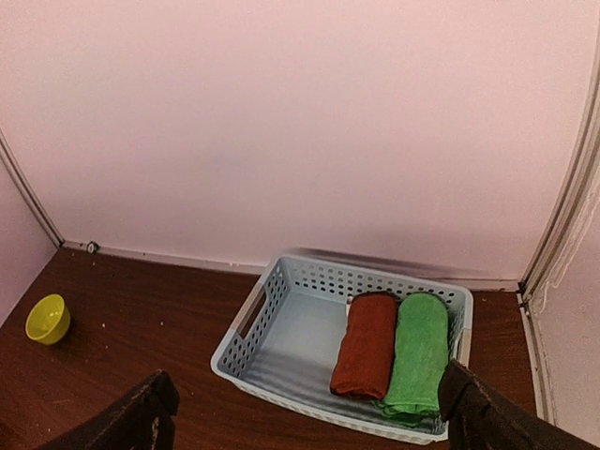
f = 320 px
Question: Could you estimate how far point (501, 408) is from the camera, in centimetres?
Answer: Its depth is about 6.1 centimetres.

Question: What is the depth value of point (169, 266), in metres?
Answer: It's roughly 0.620 metres from the lens.

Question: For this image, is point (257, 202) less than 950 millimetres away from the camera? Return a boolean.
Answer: True

